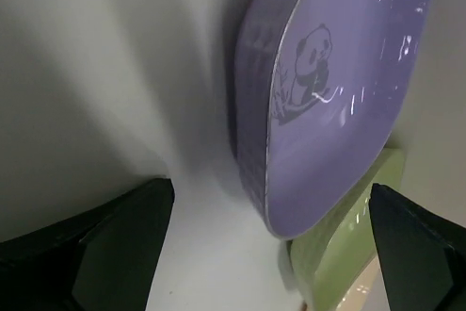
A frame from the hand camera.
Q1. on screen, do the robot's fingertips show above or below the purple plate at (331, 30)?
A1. The robot's fingertips appear below the purple plate at (331, 30) in the picture.

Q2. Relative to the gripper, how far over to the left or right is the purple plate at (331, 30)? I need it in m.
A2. Maybe 0.030m to the right.

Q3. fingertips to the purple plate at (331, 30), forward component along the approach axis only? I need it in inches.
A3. About 3.3in along the axis.

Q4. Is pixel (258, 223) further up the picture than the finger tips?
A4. No.

